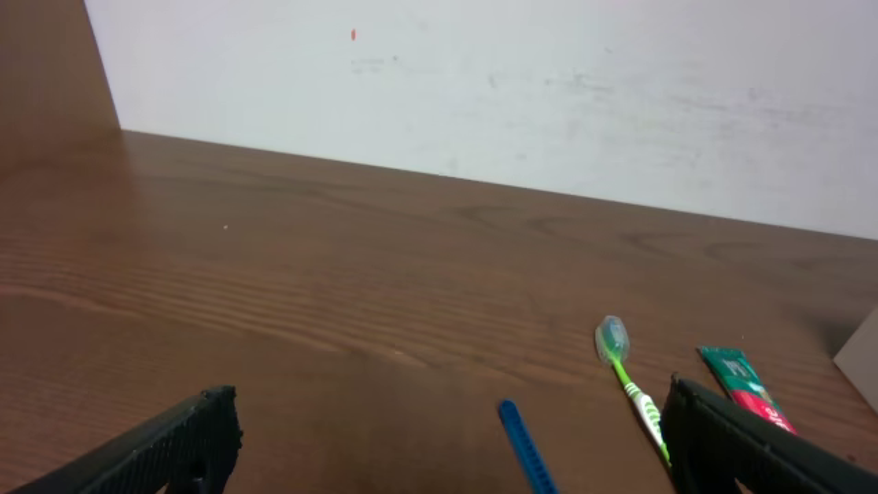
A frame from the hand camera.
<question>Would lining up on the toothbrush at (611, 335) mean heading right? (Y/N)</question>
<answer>Y</answer>
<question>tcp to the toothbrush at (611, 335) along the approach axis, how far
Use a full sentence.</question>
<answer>Along the tool axis, the toothbrush at (611, 335) sits beyond the tool tip by 20.7 cm.</answer>
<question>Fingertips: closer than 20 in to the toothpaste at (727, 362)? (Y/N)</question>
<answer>Y</answer>
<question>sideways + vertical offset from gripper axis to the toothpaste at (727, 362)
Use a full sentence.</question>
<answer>The in-plane displacement from the gripper axis to the toothpaste at (727, 362) amounts to 22.1 cm right and 15.8 cm down.</answer>
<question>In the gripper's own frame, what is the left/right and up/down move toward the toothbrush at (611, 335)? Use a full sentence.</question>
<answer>The alignment correction needed for the toothbrush at (611, 335) in the tool frame is 13.0 cm right and 13.9 cm down.</answer>
